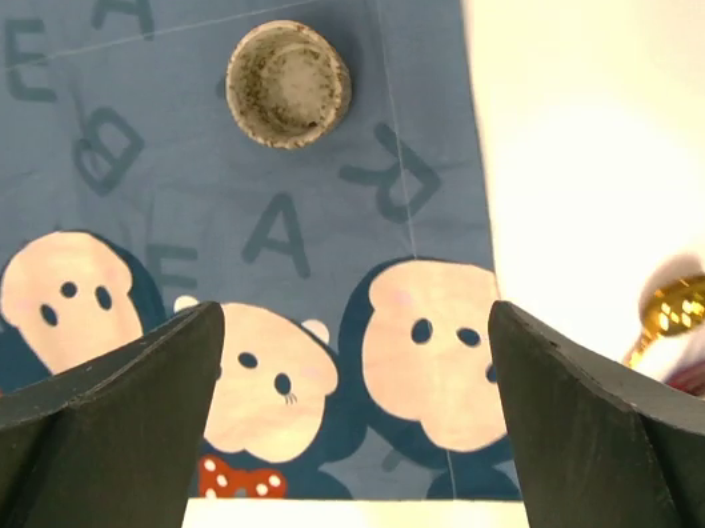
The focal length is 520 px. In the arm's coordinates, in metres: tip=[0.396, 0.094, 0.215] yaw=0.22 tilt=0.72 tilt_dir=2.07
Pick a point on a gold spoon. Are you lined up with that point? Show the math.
Gold spoon: at (683, 303)
Going straight down, the gripper lands at: (431, 213)
Offset right in the picture ~ 0.151 m
Offset up in the picture ~ -0.045 m
Picture right, in the arm's axes = (cos(yaw), sin(yaw)) = (cos(0.22), sin(0.22)) = (0.976, 0.218)
Picture up, in the arm's axes = (-sin(yaw), cos(yaw)) = (-0.218, 0.976)
Move = offset right * picture right + offset up * picture up = 0.151 * (0.976, 0.218) + (-0.045) * (-0.218, 0.976) = (0.157, -0.011) m
Target = tip + move = (0.396, 0.094) + (0.157, -0.011) = (0.553, 0.083) m
Distance to move = sqrt(0.157**2 + (-0.011)**2) = 0.157 m
Lined up (within 0.02 m)? 0.157 >= 0.02, so no
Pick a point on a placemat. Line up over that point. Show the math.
Placemat: at (108, 199)
Going straight down, the gripper lands at: (431, 213)
Offset right in the picture ~ -0.244 m
Offset up in the picture ~ 0.001 m
Picture right, in the arm's axes = (cos(yaw), sin(yaw)) = (cos(0.22), sin(0.22)) = (0.976, 0.218)
Picture up, in the arm's axes = (-sin(yaw), cos(yaw)) = (-0.218, 0.976)
Move = offset right * picture right + offset up * picture up = -0.244 * (0.976, 0.218) + 0.001 * (-0.218, 0.976) = (-0.238, -0.052) m
Target = tip + move = (0.396, 0.094) + (-0.238, -0.052) = (0.158, 0.042) m
Distance to move = sqrt((-0.238)**2 + (-0.052)**2) = 0.244 m
Lined up before moving (within 0.02 m)? 0.244 >= 0.02, so no
